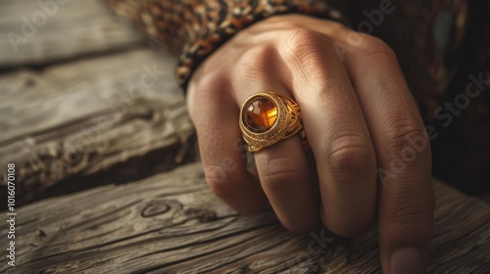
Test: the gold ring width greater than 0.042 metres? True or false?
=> False.
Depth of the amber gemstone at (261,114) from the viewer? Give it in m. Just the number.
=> 0.217
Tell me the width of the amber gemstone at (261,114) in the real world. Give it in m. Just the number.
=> 0.013
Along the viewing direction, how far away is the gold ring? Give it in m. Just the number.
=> 0.216
